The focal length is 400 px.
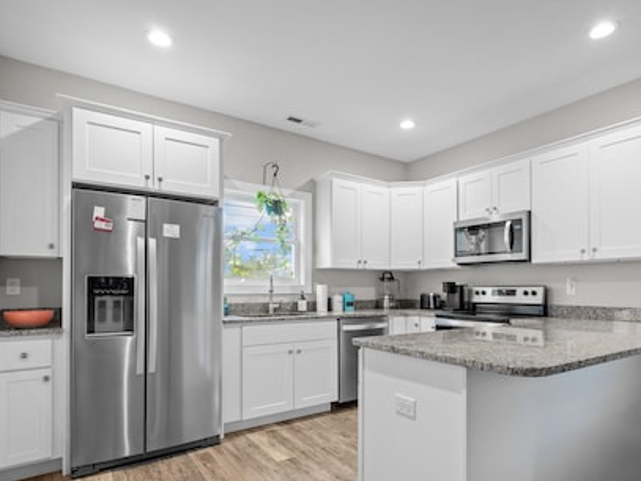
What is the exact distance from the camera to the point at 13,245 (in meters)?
2.70

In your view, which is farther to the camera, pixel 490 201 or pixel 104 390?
pixel 490 201

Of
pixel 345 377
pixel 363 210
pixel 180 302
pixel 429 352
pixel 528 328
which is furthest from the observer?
pixel 363 210

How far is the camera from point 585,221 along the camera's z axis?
9.78 feet

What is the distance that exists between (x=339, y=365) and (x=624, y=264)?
2498 millimetres

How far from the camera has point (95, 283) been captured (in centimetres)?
267

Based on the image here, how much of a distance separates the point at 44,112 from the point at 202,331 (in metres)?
1.74

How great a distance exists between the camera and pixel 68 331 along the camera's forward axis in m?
2.56

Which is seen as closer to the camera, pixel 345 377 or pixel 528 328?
pixel 528 328

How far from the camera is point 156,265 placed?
2.83 m

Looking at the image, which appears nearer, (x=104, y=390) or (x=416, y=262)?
(x=104, y=390)

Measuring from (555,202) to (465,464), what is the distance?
2632 millimetres

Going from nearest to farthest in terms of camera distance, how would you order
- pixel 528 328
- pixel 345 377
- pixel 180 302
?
pixel 528 328, pixel 180 302, pixel 345 377

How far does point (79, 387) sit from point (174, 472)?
0.79 metres

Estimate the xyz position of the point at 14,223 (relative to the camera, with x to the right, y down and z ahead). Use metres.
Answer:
(-1.90, -0.09, 2.71)

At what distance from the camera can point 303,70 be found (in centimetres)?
317

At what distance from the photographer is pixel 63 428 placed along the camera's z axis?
2.50 m

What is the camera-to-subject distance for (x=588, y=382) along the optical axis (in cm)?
175

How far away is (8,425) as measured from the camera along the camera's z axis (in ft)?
7.84

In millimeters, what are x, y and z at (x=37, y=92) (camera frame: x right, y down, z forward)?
(-2033, -1047, 3205)

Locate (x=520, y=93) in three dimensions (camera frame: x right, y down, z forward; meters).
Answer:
(1.68, -1.20, 3.36)

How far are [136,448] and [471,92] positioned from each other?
3661 mm

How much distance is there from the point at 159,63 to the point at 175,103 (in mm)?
615
